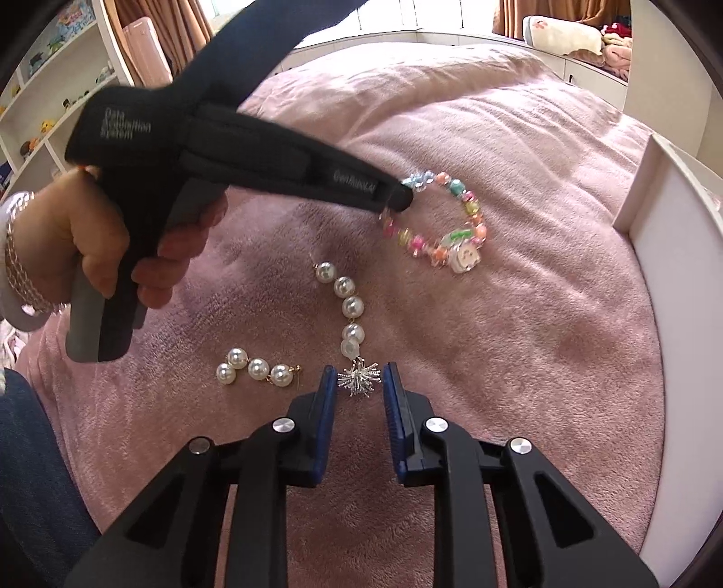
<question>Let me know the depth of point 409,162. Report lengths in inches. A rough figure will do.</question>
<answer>That's 8 inches.</answer>
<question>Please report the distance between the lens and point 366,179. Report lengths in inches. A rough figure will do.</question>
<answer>Around 4 inches.</answer>
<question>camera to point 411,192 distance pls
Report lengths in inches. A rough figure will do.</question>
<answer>That's 7 inches.</answer>
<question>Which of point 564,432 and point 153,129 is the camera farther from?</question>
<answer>I think point 564,432.</answer>
